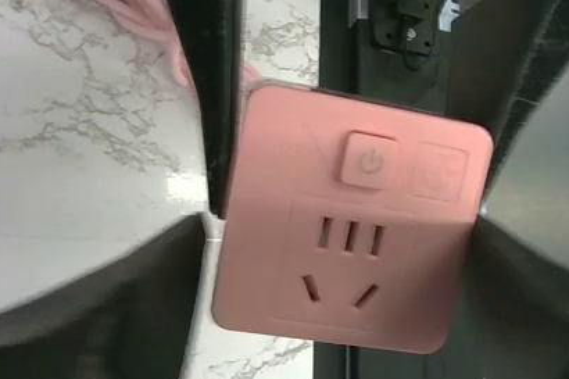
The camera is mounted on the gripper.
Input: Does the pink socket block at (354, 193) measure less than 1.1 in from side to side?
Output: No
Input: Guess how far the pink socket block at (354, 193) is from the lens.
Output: Approximately 12.7 cm
